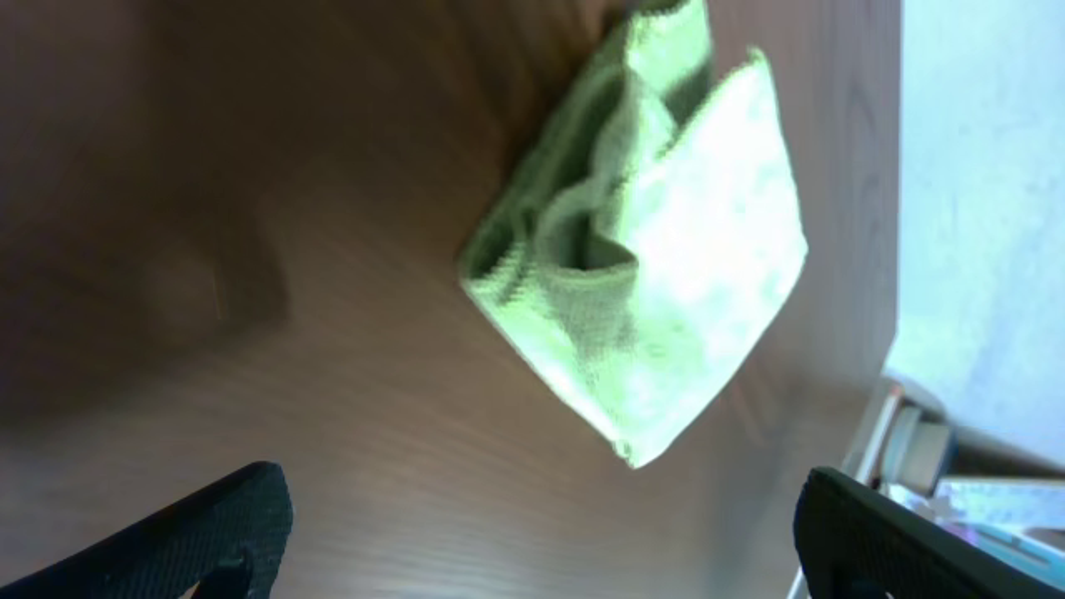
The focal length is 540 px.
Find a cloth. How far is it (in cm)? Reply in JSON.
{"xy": [634, 255], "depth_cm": 15.2}
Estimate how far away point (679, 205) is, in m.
0.172
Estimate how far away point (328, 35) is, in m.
0.118
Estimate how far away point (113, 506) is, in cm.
11.4
